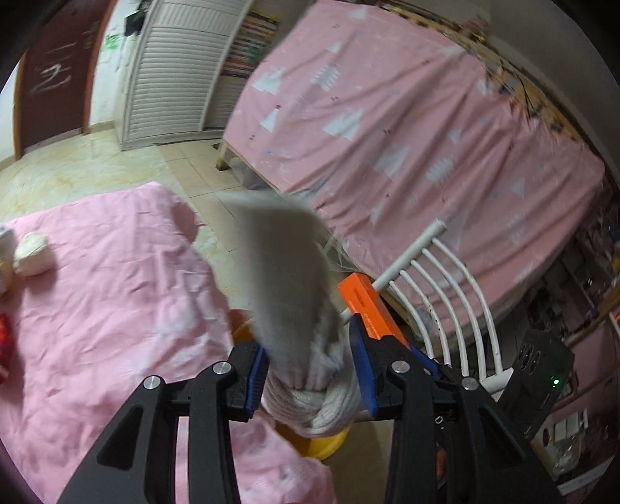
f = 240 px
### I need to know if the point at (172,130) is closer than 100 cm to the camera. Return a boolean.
false

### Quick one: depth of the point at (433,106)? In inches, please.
33.7

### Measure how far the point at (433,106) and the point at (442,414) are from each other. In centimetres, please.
126.8

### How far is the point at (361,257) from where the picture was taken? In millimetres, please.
1172

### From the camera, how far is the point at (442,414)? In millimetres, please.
61

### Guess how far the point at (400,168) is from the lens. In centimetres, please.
106.6

